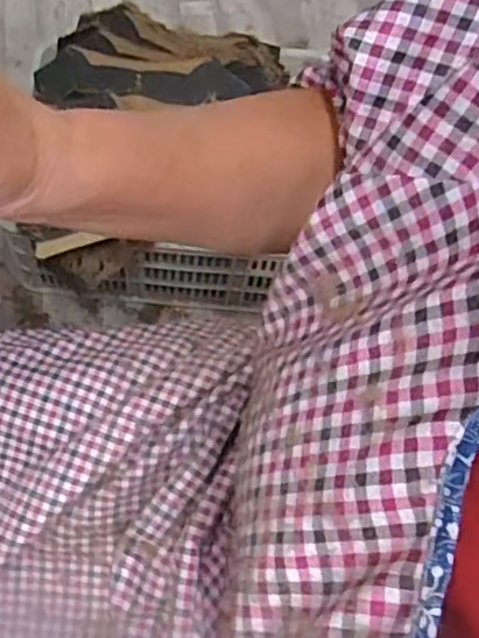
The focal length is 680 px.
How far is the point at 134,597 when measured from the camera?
0.445 meters

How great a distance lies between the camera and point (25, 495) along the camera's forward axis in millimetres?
468

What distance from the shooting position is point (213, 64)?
1.066 m

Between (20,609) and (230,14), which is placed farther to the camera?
(230,14)

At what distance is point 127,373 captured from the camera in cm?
50.4

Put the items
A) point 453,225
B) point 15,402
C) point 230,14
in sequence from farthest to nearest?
point 230,14, point 15,402, point 453,225

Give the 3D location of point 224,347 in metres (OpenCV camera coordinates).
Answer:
(-0.014, 0.021, 0.507)

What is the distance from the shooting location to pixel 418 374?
0.789 feet

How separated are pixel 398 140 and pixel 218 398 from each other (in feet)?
0.852

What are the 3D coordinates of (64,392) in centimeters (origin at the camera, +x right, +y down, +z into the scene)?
(-13.2, 5.5, 49.3)

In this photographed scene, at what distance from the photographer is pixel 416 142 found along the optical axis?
0.868ft

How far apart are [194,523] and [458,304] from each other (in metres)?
0.262

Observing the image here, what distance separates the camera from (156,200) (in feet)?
0.994

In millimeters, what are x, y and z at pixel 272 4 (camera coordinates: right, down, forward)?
(61, -690, 1530)

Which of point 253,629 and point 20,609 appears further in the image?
point 20,609

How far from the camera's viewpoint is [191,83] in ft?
3.500

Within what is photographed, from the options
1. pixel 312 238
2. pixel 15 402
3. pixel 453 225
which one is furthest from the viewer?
pixel 15 402

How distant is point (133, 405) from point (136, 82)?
728mm

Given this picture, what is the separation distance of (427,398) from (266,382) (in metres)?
0.092

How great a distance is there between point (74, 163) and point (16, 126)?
0.034 m

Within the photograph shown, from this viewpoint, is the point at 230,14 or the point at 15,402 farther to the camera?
the point at 230,14

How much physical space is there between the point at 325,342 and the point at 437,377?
0.058m

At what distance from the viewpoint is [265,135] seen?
335 millimetres
